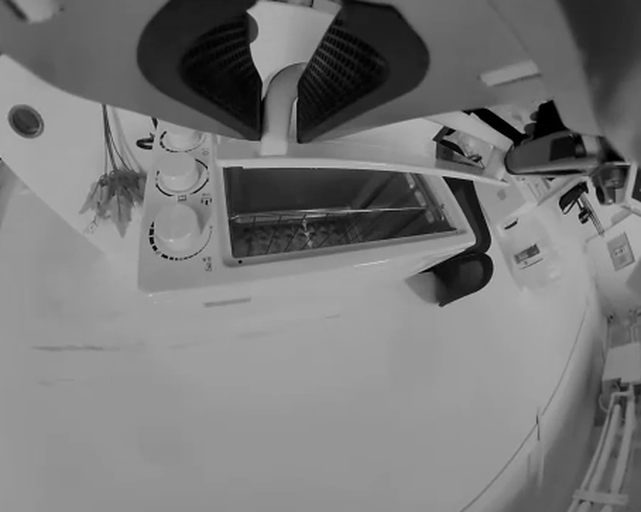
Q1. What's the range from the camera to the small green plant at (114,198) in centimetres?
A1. Estimated at 23.6 centimeters.

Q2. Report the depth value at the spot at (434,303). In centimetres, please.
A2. Roughly 84.2 centimeters.

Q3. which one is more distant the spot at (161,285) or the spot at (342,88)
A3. The spot at (161,285) is the more distant one.

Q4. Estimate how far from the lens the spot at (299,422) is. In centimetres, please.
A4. 52.4 centimeters, roughly.

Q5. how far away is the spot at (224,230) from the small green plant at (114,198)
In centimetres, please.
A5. Straight line: 26.5 centimeters.

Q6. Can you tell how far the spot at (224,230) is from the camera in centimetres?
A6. Looks like 16.8 centimeters.

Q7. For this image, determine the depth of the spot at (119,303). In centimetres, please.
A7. The camera is 44.1 centimeters from the spot at (119,303).

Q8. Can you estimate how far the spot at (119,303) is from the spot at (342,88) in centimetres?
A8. Looks like 72.1 centimeters.

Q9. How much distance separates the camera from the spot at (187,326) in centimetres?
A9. Roughly 50.4 centimeters from the viewpoint.

